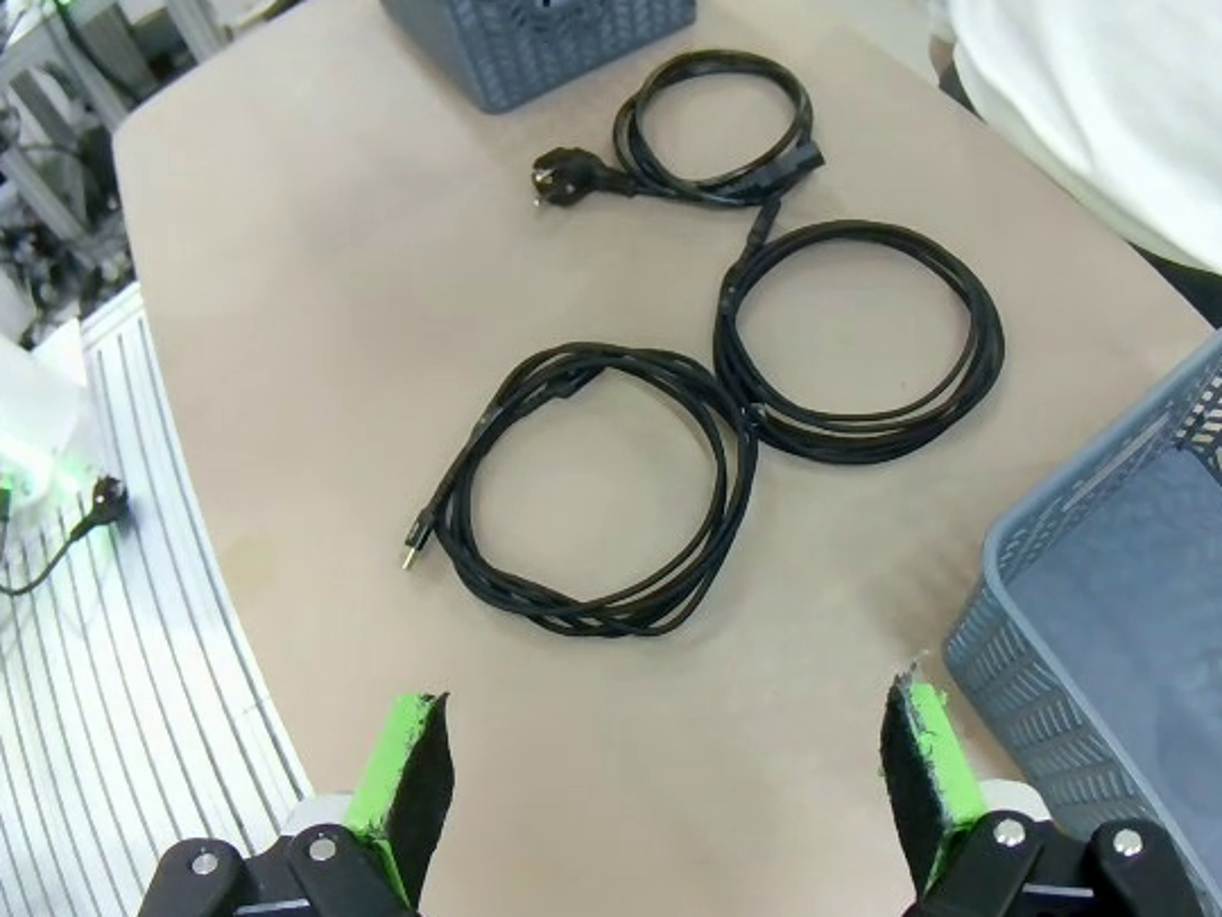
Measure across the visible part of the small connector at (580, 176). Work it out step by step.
Real size ~ 6.3 cm
Opposite edges: (532, 176), (627, 176)
Apparent size = 627 - 532 = 95 px
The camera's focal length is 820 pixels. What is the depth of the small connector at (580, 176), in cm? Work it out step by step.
Depth = focal length * real size / apparent size = 820 * 6.3 / 95 = 54.4 cm
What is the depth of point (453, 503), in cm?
43.6
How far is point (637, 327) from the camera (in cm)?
48.2
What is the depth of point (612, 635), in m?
0.399
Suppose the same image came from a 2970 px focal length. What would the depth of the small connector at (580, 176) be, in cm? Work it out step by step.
Depth = focal length * real size / apparent size = 2970 * 6.3 / 95 = 197.0 cm
